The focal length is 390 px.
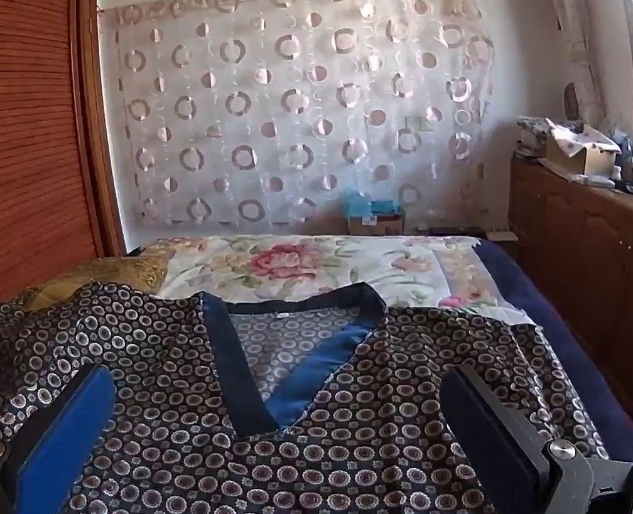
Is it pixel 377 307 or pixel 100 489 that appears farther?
pixel 377 307

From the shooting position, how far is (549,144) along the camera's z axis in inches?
63.32

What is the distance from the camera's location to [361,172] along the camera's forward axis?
2.132 m

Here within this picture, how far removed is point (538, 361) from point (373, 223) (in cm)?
164.5

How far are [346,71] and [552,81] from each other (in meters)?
1.261

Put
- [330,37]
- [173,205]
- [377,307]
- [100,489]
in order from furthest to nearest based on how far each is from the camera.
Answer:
[173,205] > [330,37] > [377,307] > [100,489]

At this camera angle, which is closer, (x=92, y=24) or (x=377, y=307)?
(x=377, y=307)

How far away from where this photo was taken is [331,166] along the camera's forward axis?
6.991 feet

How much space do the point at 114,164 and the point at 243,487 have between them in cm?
243.3

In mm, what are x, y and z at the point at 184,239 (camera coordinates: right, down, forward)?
(-547, -74, 1560)

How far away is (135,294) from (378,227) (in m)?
1.615

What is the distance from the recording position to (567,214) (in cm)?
149.5

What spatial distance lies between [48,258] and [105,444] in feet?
3.449

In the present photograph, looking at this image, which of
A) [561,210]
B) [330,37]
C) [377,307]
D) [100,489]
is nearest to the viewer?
[100,489]

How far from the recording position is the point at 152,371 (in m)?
0.371

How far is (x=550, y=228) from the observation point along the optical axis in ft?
5.467

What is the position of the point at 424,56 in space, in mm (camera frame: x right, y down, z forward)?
(609, -1083, 1868)

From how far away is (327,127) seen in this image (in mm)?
2057

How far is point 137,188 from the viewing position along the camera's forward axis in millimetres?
2247

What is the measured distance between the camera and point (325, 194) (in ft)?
7.162

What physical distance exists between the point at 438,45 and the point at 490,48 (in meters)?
0.318

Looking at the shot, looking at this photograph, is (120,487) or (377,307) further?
(377,307)

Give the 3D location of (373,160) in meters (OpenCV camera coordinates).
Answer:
(0.319, -0.528, 2.107)
